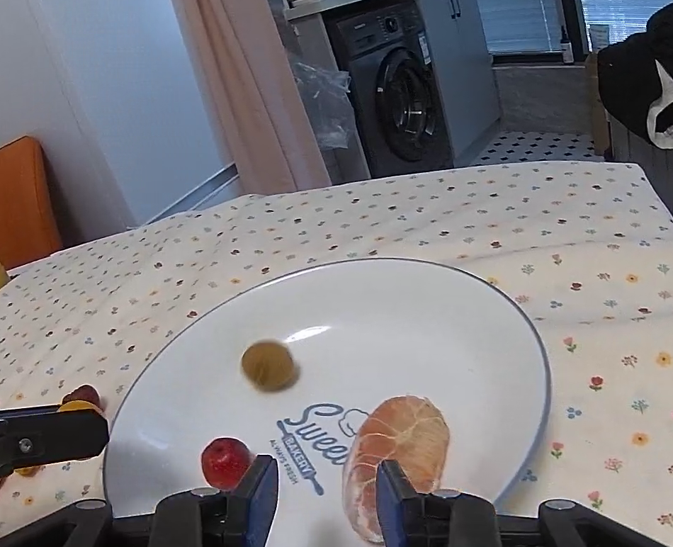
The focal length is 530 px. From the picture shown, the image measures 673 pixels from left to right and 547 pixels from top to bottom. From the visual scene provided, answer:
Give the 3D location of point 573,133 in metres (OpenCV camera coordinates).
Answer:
(1.201, -0.745, 2.454)

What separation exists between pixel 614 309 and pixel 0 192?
4.340 ft

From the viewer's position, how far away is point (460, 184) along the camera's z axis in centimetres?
46.6

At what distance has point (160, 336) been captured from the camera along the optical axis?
1.224ft

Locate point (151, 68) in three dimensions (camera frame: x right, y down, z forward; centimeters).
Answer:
(-40.8, -47.4, 108.3)

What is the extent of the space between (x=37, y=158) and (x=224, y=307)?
1024 millimetres

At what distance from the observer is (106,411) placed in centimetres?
31.6

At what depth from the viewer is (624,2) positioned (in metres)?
2.04

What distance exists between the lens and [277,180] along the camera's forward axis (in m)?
1.35

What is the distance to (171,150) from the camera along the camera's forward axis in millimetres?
1154

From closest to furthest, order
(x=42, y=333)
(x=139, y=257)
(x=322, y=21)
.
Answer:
1. (x=42, y=333)
2. (x=139, y=257)
3. (x=322, y=21)

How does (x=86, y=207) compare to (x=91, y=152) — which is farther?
(x=86, y=207)

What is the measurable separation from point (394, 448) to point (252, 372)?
4.16 inches

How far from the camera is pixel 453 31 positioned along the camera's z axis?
2167 millimetres

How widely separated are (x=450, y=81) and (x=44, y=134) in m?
1.67

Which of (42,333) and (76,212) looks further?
(76,212)

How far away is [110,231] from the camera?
114.2 centimetres

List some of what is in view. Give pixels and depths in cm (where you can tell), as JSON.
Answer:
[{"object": "red fruit", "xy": [227, 462], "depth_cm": 22.5}, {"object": "pomelo segment", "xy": [399, 450]}]
